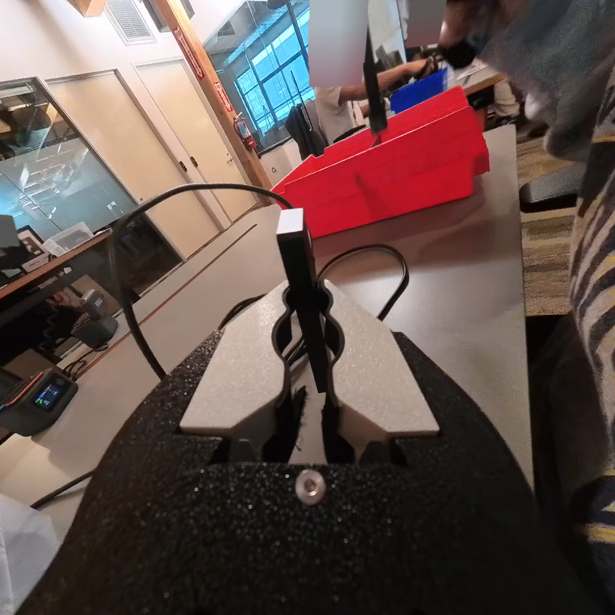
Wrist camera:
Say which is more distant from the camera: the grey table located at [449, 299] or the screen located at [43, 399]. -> screen
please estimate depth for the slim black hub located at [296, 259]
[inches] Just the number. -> 4.3
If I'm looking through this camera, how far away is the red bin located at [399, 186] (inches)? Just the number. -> 13.8
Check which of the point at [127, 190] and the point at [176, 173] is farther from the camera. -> point at [176, 173]
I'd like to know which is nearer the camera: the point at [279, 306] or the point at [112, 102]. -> point at [279, 306]
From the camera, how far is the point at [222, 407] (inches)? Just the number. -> 2.7
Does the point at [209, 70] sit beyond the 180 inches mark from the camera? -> no
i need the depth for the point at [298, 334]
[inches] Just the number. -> 10.7
